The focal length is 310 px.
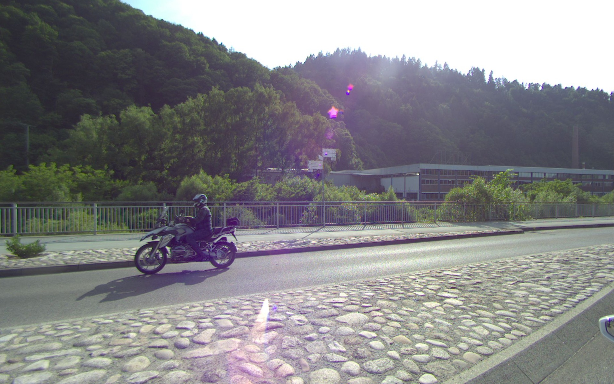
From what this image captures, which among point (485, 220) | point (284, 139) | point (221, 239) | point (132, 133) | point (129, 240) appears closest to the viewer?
point (221, 239)

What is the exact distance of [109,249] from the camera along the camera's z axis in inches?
347

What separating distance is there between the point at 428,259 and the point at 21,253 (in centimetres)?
1045

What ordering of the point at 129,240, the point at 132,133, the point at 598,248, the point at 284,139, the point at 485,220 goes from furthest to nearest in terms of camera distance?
1. the point at 284,139
2. the point at 132,133
3. the point at 485,220
4. the point at 129,240
5. the point at 598,248

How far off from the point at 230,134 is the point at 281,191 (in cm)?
3102

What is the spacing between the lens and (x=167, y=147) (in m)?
66.9

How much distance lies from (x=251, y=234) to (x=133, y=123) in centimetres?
6719

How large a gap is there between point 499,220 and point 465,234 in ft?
23.8

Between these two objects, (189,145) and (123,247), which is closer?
(123,247)

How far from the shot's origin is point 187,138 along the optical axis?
70969mm

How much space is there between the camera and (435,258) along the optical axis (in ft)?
27.7

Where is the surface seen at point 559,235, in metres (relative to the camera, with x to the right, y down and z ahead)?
(11.23, 1.76, 14.12)

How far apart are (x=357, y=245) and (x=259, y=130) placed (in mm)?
69482

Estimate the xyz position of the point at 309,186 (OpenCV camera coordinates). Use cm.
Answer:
(4, -120, 4670)

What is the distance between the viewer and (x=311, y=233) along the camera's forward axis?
1295cm

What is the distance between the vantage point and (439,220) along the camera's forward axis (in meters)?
20.0

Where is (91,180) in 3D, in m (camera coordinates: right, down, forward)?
(-28.01, -1.66, 40.56)

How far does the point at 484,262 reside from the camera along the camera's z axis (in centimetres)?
703

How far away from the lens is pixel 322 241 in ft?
35.1

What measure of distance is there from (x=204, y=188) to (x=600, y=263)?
1616 inches

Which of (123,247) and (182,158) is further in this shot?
(182,158)

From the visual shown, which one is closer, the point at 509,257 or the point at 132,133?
the point at 509,257

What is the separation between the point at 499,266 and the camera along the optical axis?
6.37 meters
